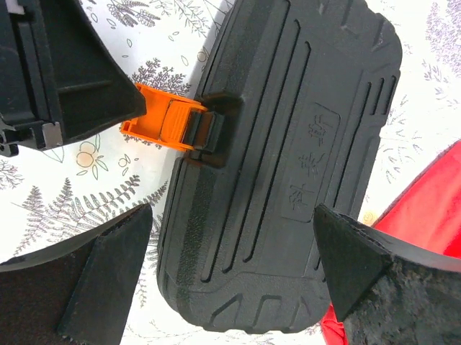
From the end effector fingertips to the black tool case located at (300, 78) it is 9 centimetres.
